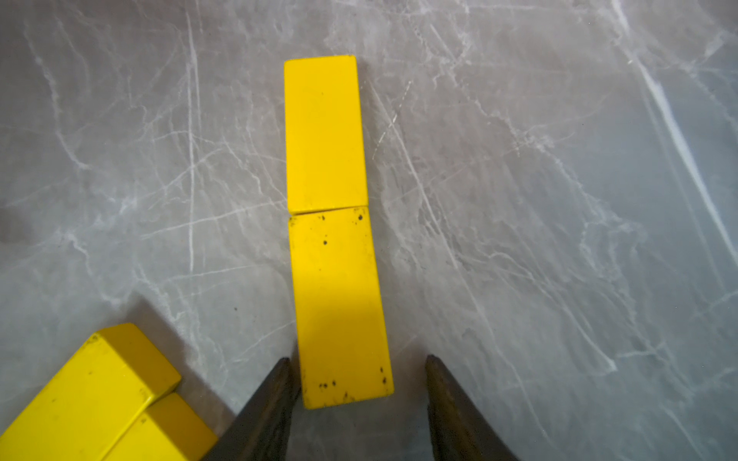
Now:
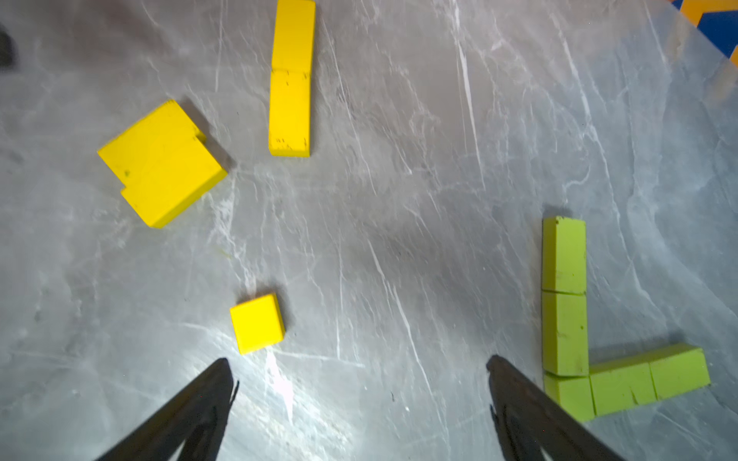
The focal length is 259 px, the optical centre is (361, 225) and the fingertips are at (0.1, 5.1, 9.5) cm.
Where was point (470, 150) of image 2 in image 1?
[731, 283]
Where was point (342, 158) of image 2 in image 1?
[457, 364]
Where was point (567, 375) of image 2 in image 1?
out of view
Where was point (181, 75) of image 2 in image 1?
[127, 253]
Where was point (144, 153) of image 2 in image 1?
out of view
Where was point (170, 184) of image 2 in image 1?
out of view
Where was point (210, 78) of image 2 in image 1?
[179, 246]
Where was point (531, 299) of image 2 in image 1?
out of view
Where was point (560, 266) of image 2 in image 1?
out of view
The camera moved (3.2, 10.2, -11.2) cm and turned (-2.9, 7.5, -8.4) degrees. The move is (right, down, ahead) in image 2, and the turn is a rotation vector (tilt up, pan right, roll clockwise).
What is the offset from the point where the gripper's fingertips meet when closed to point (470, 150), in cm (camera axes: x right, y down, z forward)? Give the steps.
Match in image 1: (731, 283)
Lens distortion: small
Without the rotation = (731, 283) rotated by (2.9, -7.5, 8.4) degrees = (631, 304)
Shift in x = 631 − 470 = 161 px
Pixels from centre = 631 − 361 = 270 px
Depth = (focal length × move right − pixels from centre × move ahead) ÷ shift = (259 × 3.2 − 270 × (-11.2)) ÷ 161 = (828.8 − (-3024)) ÷ 161 = 3852.8 ÷ 161 = 23.9 cm
Right of the camera ≈ 10.1 cm
Down from the camera ≈ -6.5 cm
From the fingertips = (right, down, depth) − fingertips = (10.1, -6.5, 23.9) − (0.1, 5.1, 9.5) = (10.0, -11.6, 14.4) cm
Would the fingertips close on that exact spot? no
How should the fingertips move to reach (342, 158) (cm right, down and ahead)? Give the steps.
Match in image 1: (457, 364)
Lens distortion: small
Without the rotation = (457, 364) rotated by (2.9, -7.5, 8.4) degrees = (399, 353)
Shift in y = 353 − 158 = 195 px
Pixels from centre = 353 − 225 = 128 px
Depth = (focal length × move down − pixels from centre × move ahead) ÷ shift = (259 × 10.2 − 128 × (-11.2)) ÷ 195 = (2641.8 − (-1433.6)) ÷ 195 = 4075.4 ÷ 195 = 20.9 cm
Right of the camera ≈ -1.5 cm
Down from the camera ≈ -5.1 cm
From the fingertips = (right, down, depth) − fingertips = (-1.5, -5.1, 20.9) − (0.1, 5.1, 9.5) = (-1.6, -10.2, 11.4) cm
Would the fingertips close on that exact spot? no
